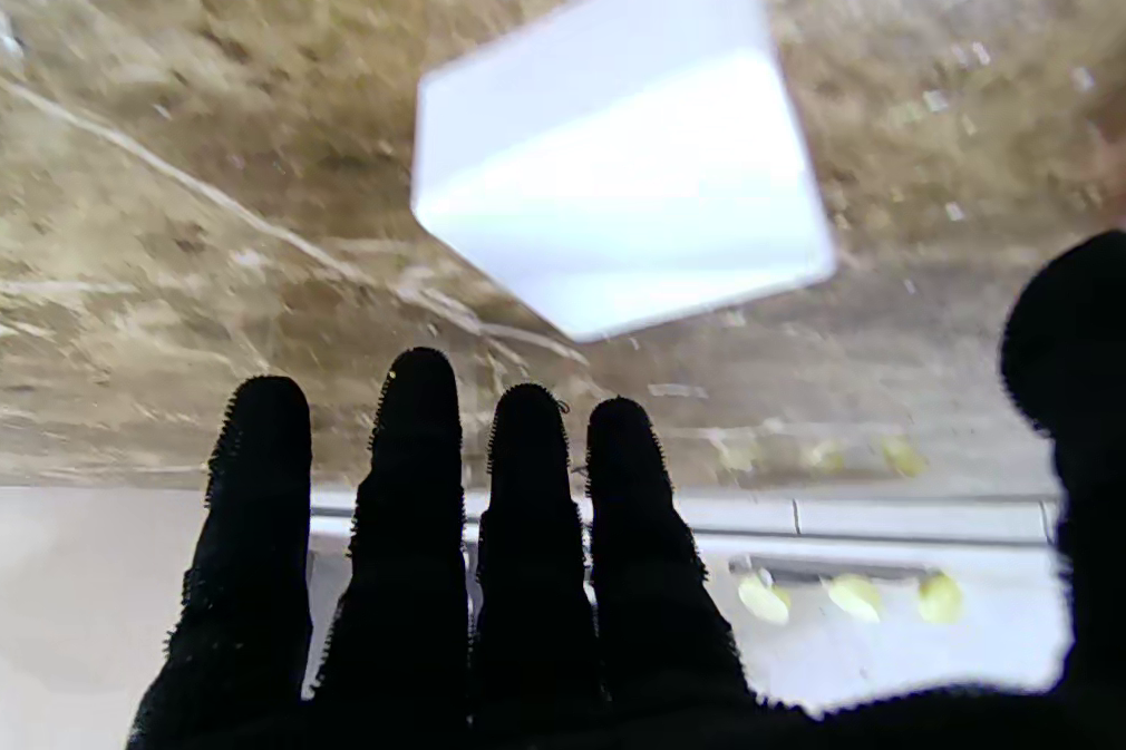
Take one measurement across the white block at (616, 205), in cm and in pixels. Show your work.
Actual size ≈ 6.4 cm
Edge pixels: (561, 6), (651, 326)
Size in the image = √((651 − 561)² + (326 − 6)²) = 332 px
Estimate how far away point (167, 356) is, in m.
0.223
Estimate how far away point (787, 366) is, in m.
0.236
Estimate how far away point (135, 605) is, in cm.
49.5
